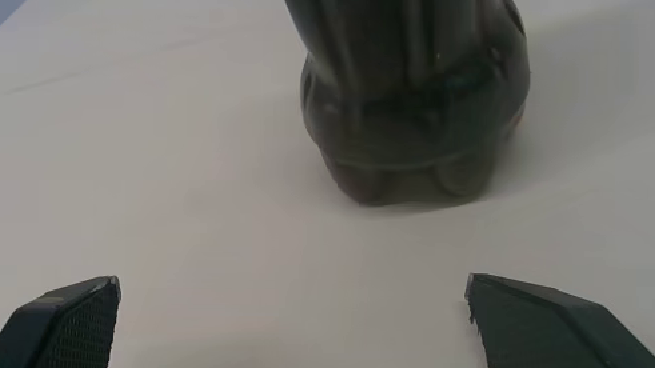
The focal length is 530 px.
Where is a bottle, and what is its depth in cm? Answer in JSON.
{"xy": [416, 74], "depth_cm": 11.2}
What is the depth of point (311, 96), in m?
0.130
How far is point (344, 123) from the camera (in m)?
0.124
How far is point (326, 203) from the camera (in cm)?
15.7
